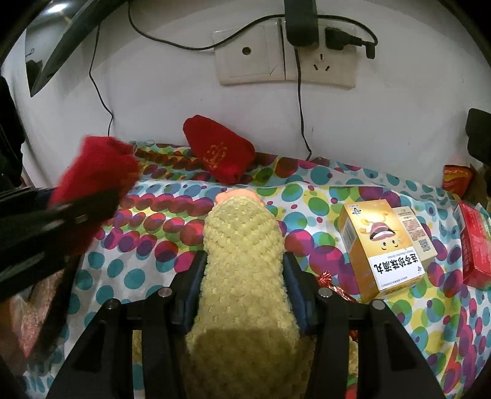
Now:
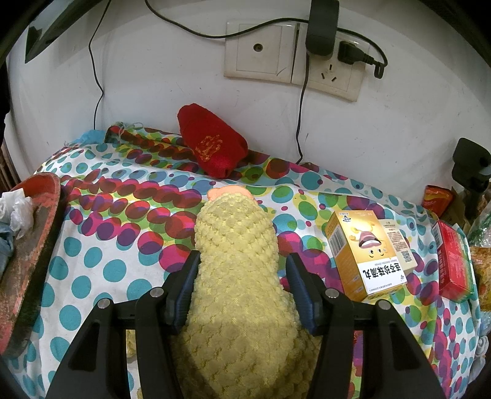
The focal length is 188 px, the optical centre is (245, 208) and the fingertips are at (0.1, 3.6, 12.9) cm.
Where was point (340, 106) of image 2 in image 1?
[340, 94]
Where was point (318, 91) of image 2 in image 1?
[314, 83]
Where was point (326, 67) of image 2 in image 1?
[317, 57]
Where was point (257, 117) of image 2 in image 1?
[260, 118]
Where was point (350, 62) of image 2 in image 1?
[339, 47]
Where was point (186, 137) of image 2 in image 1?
[194, 148]
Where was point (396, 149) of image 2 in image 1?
[405, 130]
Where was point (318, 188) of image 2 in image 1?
[328, 182]
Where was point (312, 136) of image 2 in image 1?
[318, 129]
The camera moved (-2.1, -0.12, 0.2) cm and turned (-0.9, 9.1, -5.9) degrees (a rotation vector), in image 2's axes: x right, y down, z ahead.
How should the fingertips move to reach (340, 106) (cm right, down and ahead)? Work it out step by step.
Match in image 1: (340, 94)
Lens distortion: too large to triangulate
Depth ~ 19.2 cm
Right of the camera ~ 12.2 cm
Down from the camera ~ -13.0 cm
Offset = (right, down, depth) - fingertips = (12.2, -13.0, 19.2) - (0.1, 3.6, 12.9) = (12.1, -16.6, 6.3) cm
Would the fingertips close on that exact spot? no
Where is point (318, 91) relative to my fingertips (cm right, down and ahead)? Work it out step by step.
Match in image 1: (314, 83)
Lens distortion: too large to triangulate
Depth ~ 18.8 cm
Right of the camera ~ 9.1 cm
Down from the camera ~ -14.6 cm
Offset = (right, down, depth) - fingertips = (9.1, -14.6, 18.8) - (0.1, 3.6, 12.9) = (9.0, -18.2, 5.9) cm
Would the fingertips close on that exact spot? no
